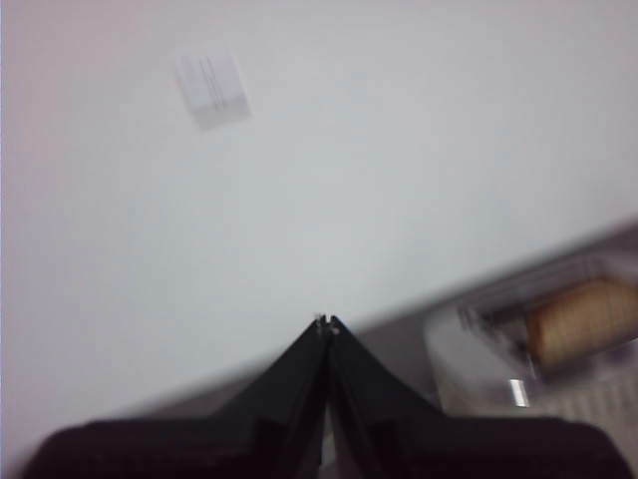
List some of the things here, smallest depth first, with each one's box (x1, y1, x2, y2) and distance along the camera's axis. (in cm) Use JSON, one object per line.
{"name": "brown sponge", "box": [526, 279, 638, 367], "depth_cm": 36.9}
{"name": "white light switch", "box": [177, 55, 246, 110], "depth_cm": 73.9}

